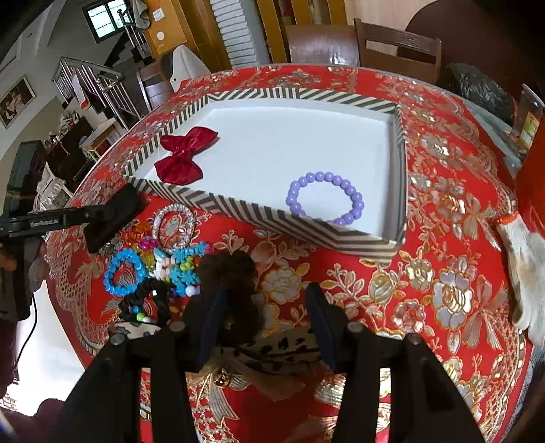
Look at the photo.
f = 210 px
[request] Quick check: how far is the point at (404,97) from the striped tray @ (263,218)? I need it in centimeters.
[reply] approx. 40.6 centimeters
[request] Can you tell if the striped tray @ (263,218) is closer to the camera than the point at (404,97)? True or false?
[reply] true
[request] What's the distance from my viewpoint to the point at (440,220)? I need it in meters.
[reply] approx. 0.146 meters
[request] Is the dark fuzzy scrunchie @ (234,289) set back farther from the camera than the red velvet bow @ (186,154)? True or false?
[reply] false
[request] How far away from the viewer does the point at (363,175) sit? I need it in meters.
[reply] approx. 0.189 meters
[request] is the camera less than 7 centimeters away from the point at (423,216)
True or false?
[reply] false
